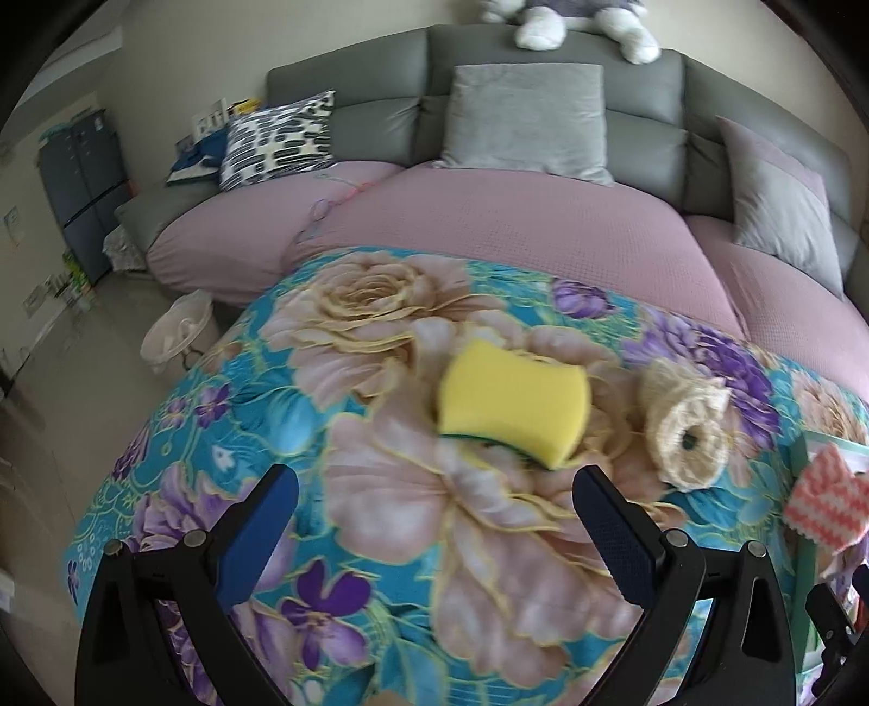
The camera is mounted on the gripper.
(1) how far away is the cream crocheted scrunchie near (685, 427) from the grey sofa near (644, 145)
No need to be exact.
Solution: 80 centimeters
(2) Depth-wise, the small white bin near (174, 337) or the yellow sponge near (514, 405): which comes first?
Solution: the yellow sponge
(3) Range to the grey sofa near (644, 145)? No need to be exact.
Solution: 57 centimeters
(4) Quick question, how long is the yellow sponge near (514, 405)? No need to be exact.
Solution: 10 centimeters
(5) What is the depth value of the cream crocheted scrunchie near (685, 427)? No need to be exact.
Solution: 19 centimeters
